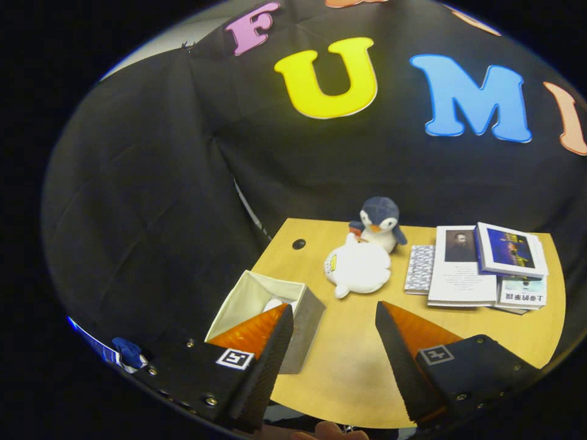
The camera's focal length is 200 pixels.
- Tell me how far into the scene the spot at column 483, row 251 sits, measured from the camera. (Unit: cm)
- 30.0 cm
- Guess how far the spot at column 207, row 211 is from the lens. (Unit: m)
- 1.005 m
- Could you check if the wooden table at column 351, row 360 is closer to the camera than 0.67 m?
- yes
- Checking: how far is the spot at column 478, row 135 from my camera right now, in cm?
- 32.4 cm
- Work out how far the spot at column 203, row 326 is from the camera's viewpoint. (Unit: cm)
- 96.4 cm
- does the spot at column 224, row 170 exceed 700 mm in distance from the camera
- yes
